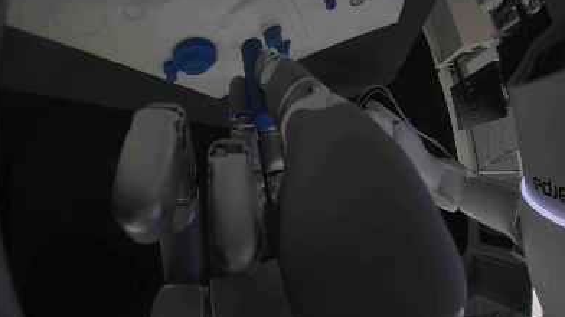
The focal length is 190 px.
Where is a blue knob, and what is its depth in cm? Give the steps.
Location: (190, 58)
Edges: (194, 38), (194, 75)
Size in the image = 75 - 38 = 37 px
True size ≈ 4.4 cm
Depth = focal length · true size / size in the image = 190 · 4.4 / 37 = 22.6 cm
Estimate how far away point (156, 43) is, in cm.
18.1
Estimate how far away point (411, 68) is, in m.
1.203
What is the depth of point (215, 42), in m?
0.227
